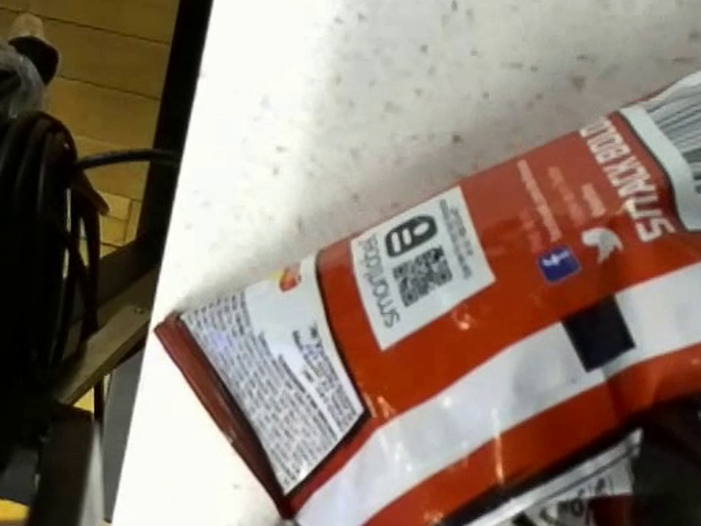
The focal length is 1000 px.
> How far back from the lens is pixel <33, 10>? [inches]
43.3
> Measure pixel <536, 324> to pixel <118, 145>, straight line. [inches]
38.8
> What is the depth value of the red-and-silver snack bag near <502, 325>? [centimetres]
18.5
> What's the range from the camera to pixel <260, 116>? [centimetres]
22.5
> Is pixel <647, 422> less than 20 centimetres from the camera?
yes
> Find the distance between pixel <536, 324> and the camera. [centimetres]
18.3
